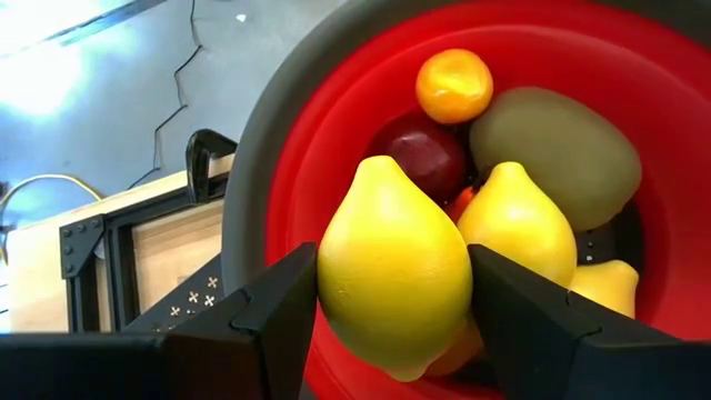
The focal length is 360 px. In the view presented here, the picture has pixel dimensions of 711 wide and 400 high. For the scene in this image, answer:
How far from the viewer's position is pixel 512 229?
0.12m

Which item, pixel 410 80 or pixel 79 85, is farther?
pixel 79 85

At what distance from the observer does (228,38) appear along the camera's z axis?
58.51 inches

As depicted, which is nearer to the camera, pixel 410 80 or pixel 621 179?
pixel 621 179

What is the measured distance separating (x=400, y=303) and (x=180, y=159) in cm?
155.5

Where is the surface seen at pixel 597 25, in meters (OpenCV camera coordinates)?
(0.089, -0.067, 0.133)

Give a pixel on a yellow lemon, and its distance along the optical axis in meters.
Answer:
(396, 267), 0.083 meters

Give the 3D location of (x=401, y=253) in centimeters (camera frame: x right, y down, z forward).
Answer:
(1.0, 1.2, 8.4)

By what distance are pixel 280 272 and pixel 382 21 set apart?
0.353ft

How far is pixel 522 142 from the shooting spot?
0.14 metres

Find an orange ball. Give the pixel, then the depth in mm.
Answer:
(454, 85), 145 mm

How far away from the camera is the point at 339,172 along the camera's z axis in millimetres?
167

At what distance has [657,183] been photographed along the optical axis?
0.475 feet

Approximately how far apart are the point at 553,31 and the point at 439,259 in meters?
0.12

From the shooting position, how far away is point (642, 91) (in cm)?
13.6

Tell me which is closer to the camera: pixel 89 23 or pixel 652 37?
pixel 652 37

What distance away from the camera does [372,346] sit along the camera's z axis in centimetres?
8.7

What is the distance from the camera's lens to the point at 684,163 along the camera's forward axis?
135 mm

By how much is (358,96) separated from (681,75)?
11.9 cm
